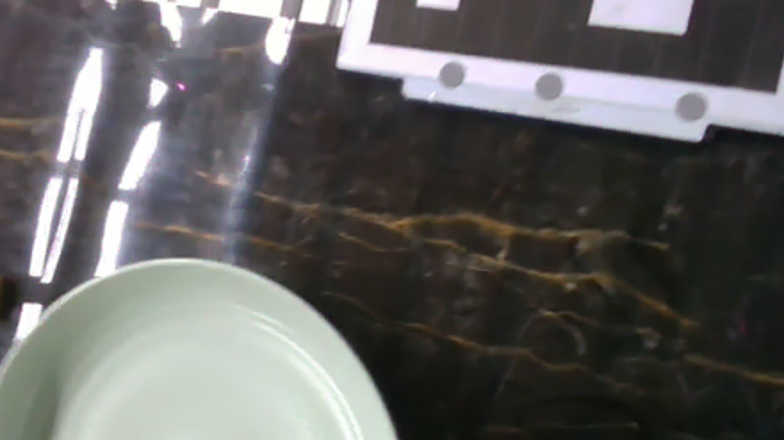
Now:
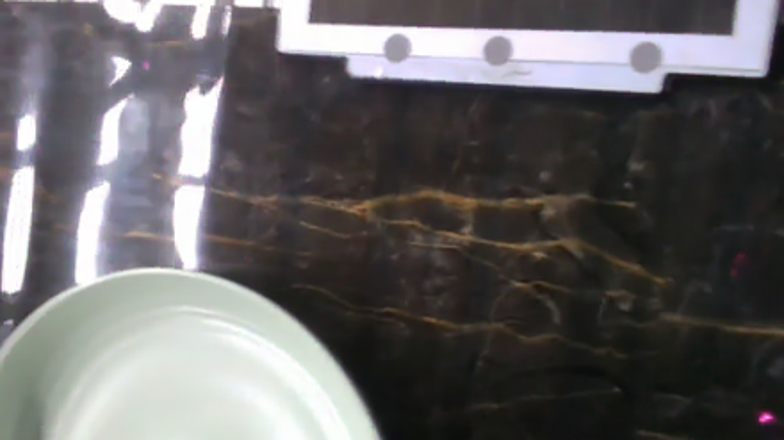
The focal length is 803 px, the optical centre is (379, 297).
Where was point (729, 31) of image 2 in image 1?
[773, 90]
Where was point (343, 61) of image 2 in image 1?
[398, 82]
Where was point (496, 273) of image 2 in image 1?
[526, 300]
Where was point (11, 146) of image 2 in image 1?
[61, 132]
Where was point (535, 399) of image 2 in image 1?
[552, 426]
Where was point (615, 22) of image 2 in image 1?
[665, 70]
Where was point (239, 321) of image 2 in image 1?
[269, 321]
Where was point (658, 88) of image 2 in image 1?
[700, 137]
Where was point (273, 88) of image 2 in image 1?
[327, 101]
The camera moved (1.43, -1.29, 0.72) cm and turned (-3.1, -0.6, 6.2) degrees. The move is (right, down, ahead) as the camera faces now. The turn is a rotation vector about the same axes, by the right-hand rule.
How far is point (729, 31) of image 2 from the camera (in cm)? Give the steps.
Same point in image 1: (773, 90)
Lens distortion: small
With the camera's turn undone = (773, 90) rotated by (3.1, 0.6, -6.2) degrees = (763, -1)
Shift in x = 763 - 729 = 34 px
Pixels from centre = 763 - 379 = 384 px
Depth = (focal length * move right - pixels from centre * move ahead) / shift = (803 * 1.43 - 384 * 0.72) / 34 = (1148.29 - 276.48) / 34 = 871.81 / 34 = 25.6 cm
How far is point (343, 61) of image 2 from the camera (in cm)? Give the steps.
Same point in image 1: (398, 82)
Lens distortion: small
With the camera's turn undone = (398, 82) rotated by (3.1, 0.6, -6.2) degrees = (381, 33)
Shift in x = 381 - 343 = 38 px
Pixels from centre = 381 - 379 = 2 px
Depth = (focal length * move right - pixels from centre * move ahead) / shift = (803 * 1.43 - 2 * 0.72) / 38 = (1148.29 - 1.44) / 38 = 1146.85 / 38 = 30.2 cm
